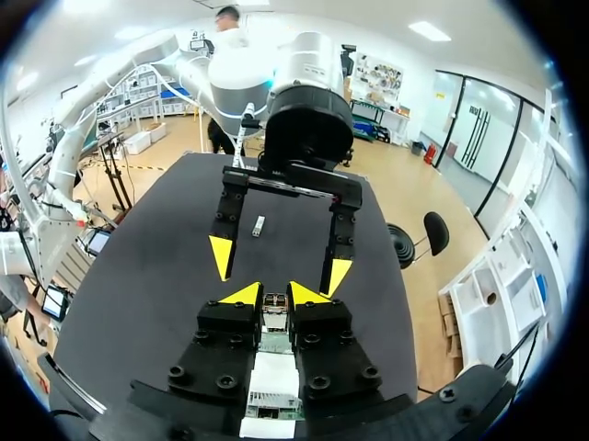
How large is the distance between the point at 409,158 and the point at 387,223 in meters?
2.995

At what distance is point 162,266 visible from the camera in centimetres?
31.1

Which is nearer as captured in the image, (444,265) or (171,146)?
(444,265)

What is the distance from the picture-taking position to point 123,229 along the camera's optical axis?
14.05 inches

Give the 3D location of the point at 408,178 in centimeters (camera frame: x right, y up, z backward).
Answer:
(186.3, 52.9, -240.8)

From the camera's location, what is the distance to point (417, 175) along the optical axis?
8.457 feet

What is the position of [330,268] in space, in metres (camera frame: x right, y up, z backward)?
(0.042, -0.047, -0.160)

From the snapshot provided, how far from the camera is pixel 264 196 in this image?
0.498 meters

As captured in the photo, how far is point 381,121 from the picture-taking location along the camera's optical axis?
3542 mm

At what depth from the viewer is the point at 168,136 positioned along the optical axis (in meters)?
2.709

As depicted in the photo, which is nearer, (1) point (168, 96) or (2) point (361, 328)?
(2) point (361, 328)

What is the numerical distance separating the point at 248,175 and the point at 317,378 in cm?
16.3

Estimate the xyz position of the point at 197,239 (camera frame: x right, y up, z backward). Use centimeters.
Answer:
(-17.5, -5.2, -37.3)

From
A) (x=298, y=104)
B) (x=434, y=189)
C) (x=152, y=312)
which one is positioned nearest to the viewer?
(x=298, y=104)

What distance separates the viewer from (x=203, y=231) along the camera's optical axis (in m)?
0.391

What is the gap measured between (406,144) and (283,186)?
4.846 meters

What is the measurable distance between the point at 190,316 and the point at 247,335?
0.253 m

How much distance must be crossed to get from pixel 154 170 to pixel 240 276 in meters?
2.245

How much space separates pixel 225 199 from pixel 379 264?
0.347m

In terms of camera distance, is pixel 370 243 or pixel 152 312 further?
pixel 370 243

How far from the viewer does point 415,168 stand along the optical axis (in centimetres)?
277.3

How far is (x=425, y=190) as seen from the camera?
224.6 centimetres

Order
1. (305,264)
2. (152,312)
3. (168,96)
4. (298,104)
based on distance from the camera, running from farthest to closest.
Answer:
(168,96) > (305,264) > (152,312) > (298,104)
